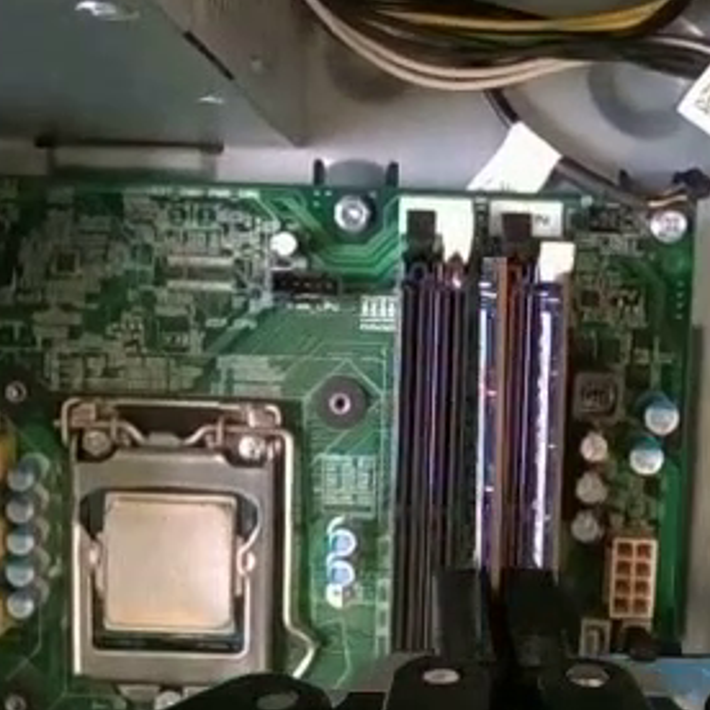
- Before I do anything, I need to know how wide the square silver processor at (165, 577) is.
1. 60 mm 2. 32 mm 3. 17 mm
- 2
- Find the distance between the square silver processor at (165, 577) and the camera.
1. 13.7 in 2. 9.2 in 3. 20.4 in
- 2
